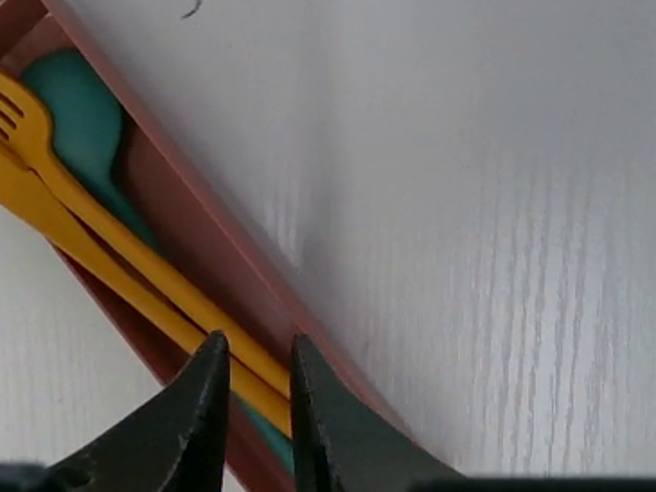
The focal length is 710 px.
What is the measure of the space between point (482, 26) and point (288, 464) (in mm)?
145

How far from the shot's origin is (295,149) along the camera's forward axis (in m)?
0.216

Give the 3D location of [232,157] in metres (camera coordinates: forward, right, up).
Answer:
(0.218, -0.030, 0.028)

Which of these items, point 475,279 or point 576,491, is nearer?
point 576,491

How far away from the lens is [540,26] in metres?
0.205

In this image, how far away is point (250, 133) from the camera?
0.216m

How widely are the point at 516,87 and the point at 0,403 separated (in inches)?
7.78

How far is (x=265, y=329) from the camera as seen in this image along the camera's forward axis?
0.222m

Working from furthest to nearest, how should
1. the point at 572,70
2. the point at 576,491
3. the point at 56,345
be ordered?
the point at 56,345 → the point at 572,70 → the point at 576,491

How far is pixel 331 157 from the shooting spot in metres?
0.215

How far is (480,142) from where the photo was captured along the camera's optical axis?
8.30 inches

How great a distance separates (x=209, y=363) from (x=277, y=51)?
0.122 m

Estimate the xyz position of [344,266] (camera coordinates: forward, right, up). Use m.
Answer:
(0.219, 0.005, -0.006)

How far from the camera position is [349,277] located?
0.719ft

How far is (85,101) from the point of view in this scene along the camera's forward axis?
0.677 ft

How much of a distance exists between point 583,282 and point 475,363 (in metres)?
0.040

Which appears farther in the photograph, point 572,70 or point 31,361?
point 31,361

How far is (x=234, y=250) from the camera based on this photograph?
220 millimetres

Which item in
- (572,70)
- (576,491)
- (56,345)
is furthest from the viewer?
(56,345)

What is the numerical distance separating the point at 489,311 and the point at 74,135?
13.5 centimetres

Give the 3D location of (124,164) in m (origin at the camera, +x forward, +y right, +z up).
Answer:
(0.220, -0.065, 0.026)
